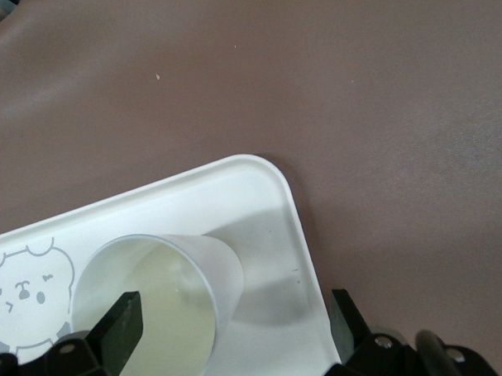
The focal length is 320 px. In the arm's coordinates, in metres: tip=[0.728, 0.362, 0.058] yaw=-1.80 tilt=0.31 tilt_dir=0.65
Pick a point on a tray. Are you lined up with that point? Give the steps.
Tray: at (235, 200)
Going straight down, the gripper lands at: (235, 295)
Offset right in the picture ≈ -0.018 m
Offset up in the picture ≈ 0.049 m
Picture right, in the arm's axes = (cos(yaw), sin(yaw)) = (cos(-1.80), sin(-1.80)) = (-0.227, -0.974)
Picture up, in the arm's axes = (-sin(yaw), cos(yaw)) = (0.974, -0.227)
Move = offset right × picture right + offset up × picture up = -0.018 × (-0.227, -0.974) + 0.049 × (0.974, -0.227) = (0.052, 0.006) m
Target = tip + move = (0.728, 0.362) + (0.052, 0.006) = (0.780, 0.368) m
Length of the move = √(0.052² + 0.006²) = 0.052 m
Lined up (within 0.02 m)? 0.052 ≥ 0.02, so no
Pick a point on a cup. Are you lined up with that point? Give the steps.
Cup: at (187, 277)
Going straight down, the gripper lands at: (235, 295)
Offset right in the picture ≈ -0.051 m
Offset up in the picture ≈ -0.005 m (measured in the arm's xy plane; from this camera angle, the point appears above the landing spot)
Picture right, in the arm's axes = (cos(yaw), sin(yaw)) = (cos(-1.80), sin(-1.80)) = (-0.227, -0.974)
Picture up, in the arm's axes = (-sin(yaw), cos(yaw)) = (0.974, -0.227)
Move = offset right × picture right + offset up × picture up = -0.051 × (-0.227, -0.974) + (-0.005) × (0.974, -0.227) = (0.007, 0.051) m
Target = tip + move = (0.728, 0.362) + (0.007, 0.051) = (0.735, 0.413) m
Length of the move = √(0.007² + 0.051²) = 0.051 m
Lined up (within 0.02 m)? 0.051 ≥ 0.02, so no
